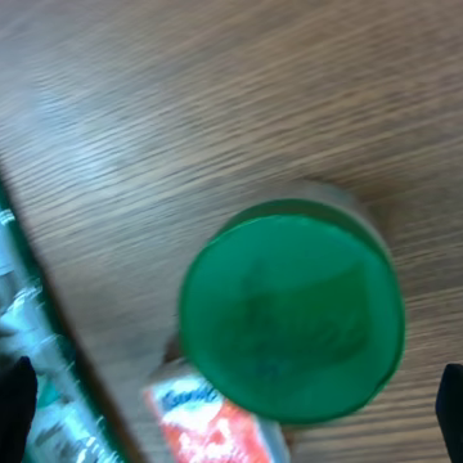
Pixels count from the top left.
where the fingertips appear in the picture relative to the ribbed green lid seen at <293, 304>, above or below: below
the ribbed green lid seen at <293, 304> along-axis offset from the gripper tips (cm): 2.6
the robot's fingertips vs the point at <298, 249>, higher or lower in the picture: lower
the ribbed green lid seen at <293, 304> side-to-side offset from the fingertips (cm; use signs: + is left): -1.6
